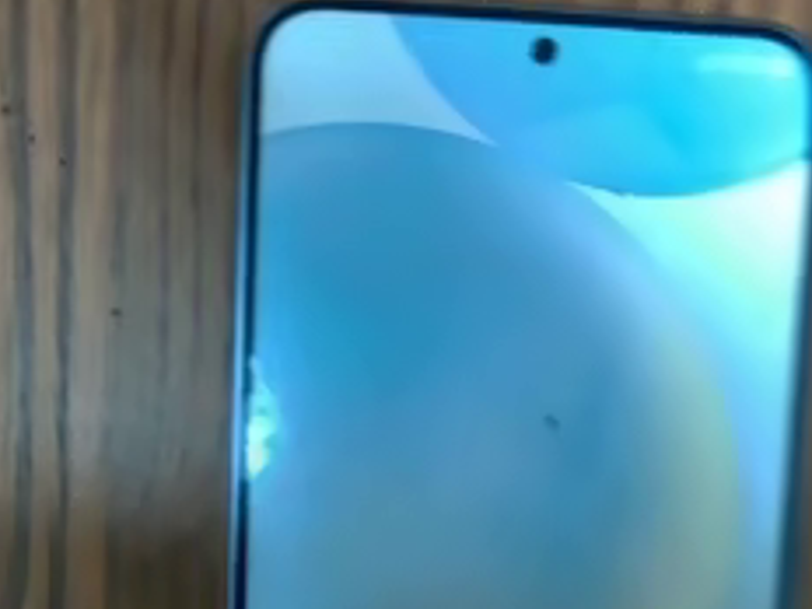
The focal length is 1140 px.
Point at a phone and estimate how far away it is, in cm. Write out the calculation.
Pixel: (530, 201)
Opposite edges: (236, 540), (785, 568)
Apparent size = sqrt((785 - 236)**2 + (568 - 540)**2) = 550 px
Actual size ~ 7.6 cm
Depth = focal length * actual size / apparent size = 1140 * 7.6 / 550 = 15.8 cm
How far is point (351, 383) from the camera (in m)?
0.150
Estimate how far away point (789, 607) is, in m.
0.166
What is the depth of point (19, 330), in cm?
15.4
